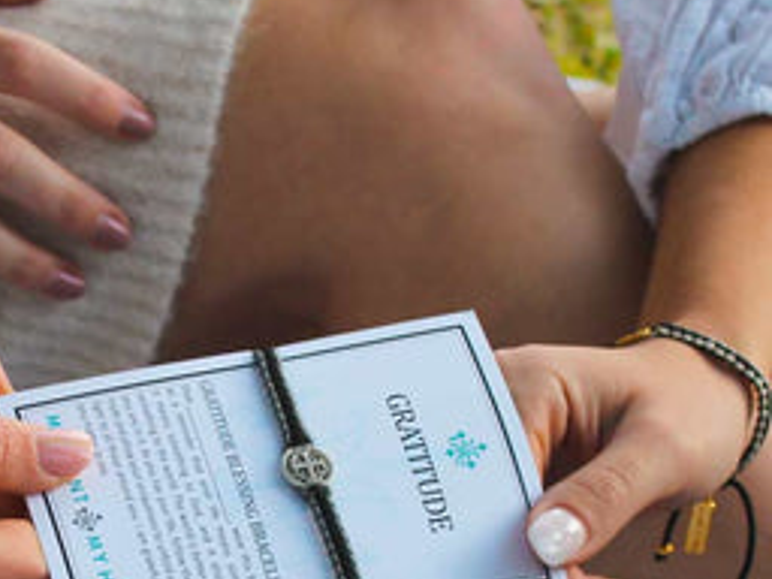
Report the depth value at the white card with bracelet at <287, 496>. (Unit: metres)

0.719 metres

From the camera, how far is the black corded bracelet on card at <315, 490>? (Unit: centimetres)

71.7 centimetres

